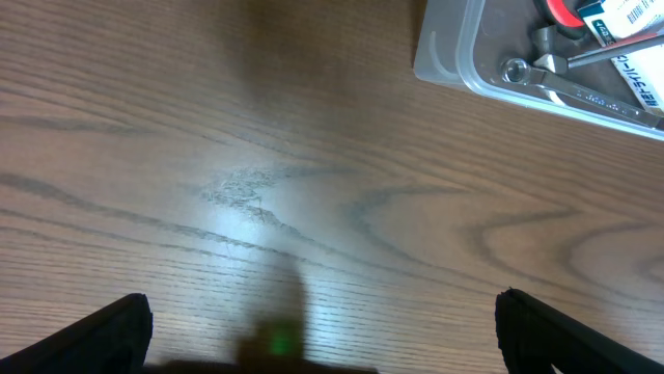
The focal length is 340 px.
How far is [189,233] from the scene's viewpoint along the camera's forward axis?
260mm

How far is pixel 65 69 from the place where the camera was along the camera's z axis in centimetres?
21.9

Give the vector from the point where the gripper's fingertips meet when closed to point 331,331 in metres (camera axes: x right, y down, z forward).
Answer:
(-0.002, 0.096, 0.207)

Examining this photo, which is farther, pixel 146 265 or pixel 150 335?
pixel 146 265

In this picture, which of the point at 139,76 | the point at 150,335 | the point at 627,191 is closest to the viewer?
the point at 150,335

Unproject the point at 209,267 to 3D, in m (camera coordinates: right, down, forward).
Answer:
(-0.101, 0.064, 0.270)

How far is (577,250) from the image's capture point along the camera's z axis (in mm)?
318

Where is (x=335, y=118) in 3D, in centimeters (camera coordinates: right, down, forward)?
(0.1, -5.1, 25.4)

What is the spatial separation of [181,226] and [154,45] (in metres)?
0.130

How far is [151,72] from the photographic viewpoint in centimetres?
22.7

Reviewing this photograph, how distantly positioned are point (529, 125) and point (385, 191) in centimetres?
13.3

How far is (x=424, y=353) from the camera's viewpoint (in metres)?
0.324

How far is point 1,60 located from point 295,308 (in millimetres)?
268

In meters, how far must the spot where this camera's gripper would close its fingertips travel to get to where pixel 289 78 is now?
0.187

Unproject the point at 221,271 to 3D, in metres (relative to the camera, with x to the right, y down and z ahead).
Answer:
(-0.092, 0.068, 0.272)

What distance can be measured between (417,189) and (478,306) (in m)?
0.137

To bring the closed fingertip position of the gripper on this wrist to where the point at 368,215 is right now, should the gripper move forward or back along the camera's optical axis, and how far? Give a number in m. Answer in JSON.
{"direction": "forward", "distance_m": 0.183}

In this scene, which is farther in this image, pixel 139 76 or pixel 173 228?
pixel 173 228

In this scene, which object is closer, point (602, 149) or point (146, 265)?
point (146, 265)

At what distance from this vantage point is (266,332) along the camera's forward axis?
0.961ft

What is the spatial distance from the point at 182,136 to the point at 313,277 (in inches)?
5.99

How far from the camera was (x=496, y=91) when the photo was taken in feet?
0.540

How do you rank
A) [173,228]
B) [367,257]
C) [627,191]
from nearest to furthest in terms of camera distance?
[173,228] → [367,257] → [627,191]

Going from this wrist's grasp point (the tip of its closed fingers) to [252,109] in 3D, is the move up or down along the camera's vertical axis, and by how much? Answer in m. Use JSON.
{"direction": "up", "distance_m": 0.090}

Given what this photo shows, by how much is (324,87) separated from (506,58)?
144 millimetres

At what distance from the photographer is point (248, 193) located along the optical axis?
10.20 inches

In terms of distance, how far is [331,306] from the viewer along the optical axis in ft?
0.969
